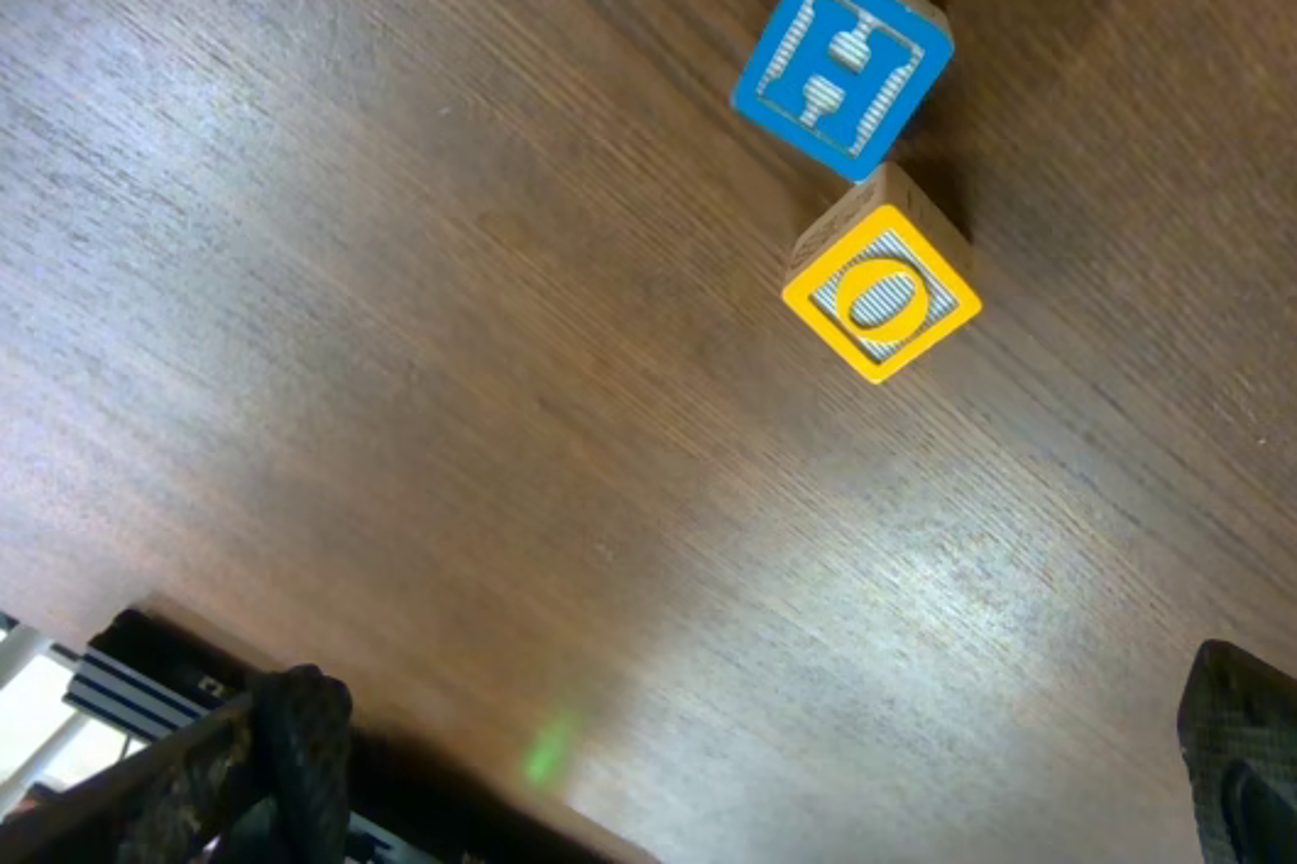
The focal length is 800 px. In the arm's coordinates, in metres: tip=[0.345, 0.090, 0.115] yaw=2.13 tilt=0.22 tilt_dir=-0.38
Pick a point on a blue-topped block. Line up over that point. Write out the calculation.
Blue-topped block: at (855, 47)
Spot straight below the gripper: (814, 347)
Gap right in the image ≈ 0.004 m
Gap up in the image ≈ 0.060 m
Image right, in the arm's axes = (cos(yaw), sin(yaw)) = (cos(2.13), sin(2.13)) = (-0.531, 0.848)
Image up, in the arm's axes = (-sin(yaw), cos(yaw)) = (-0.848, -0.531)
Move = gap right × image right + gap up × image up = 0.004 × (-0.531, 0.848) + 0.060 × (-0.848, -0.531) = (-0.053, -0.028) m
Goal = tip + move = (0.345, 0.090) + (-0.053, -0.028) = (0.292, 0.062) m
Length of the move = √((-0.053)² + (-0.028)²) = 0.060 m
Lined up before moving (within 0.02 m)? 0.060 ≥ 0.02, so no
